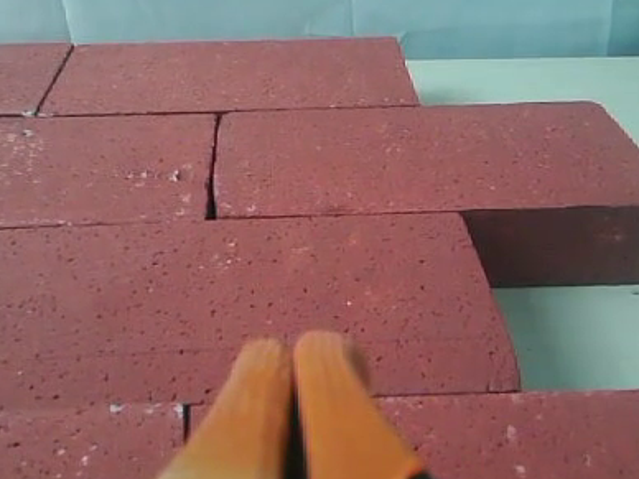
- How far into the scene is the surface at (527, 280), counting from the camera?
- Depth: 17.3 in.
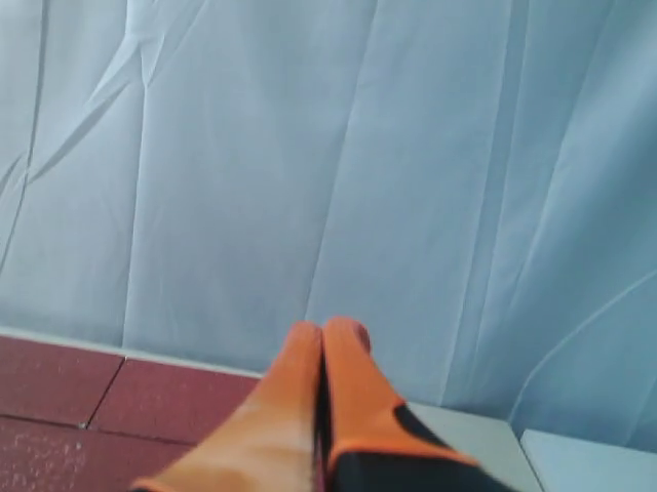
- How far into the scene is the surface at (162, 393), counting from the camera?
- Depth: 22.4 in.
